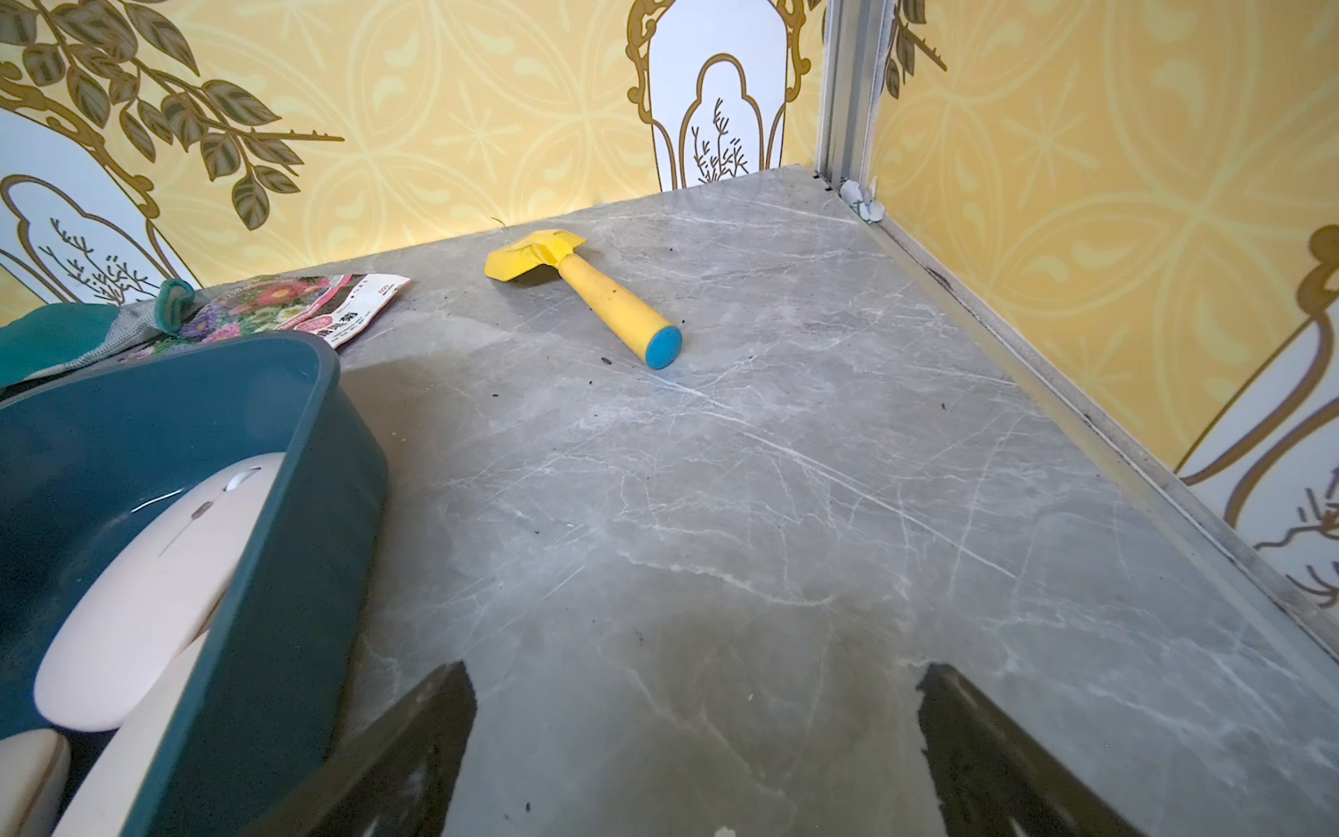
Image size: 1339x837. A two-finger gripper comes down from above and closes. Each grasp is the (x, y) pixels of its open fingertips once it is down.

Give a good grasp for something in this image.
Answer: [[576, 341], [658, 304]]

